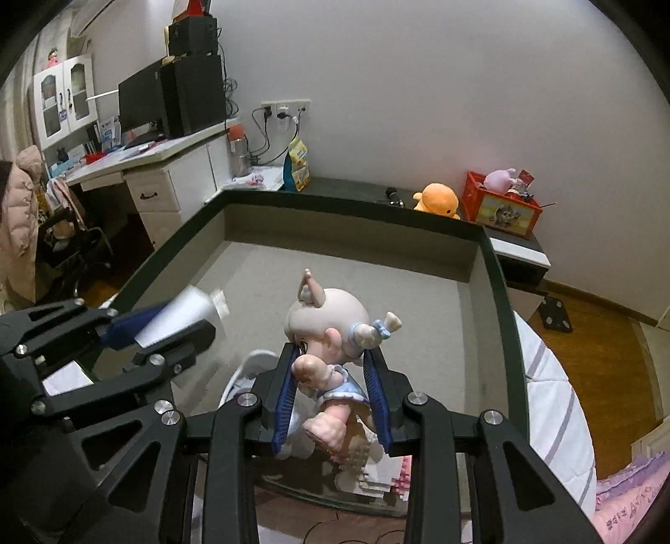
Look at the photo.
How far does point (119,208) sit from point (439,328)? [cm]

~255.6 centimetres

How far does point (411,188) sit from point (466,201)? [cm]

~26.4 centimetres

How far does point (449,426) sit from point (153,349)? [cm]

~12.1 centimetres

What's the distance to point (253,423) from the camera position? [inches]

It's roughly 2.7 inches from the lens.

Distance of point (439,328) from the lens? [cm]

Close to 19.7 centimetres.

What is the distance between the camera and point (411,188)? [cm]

Point (411,188) sits about 109.8 centimetres away.

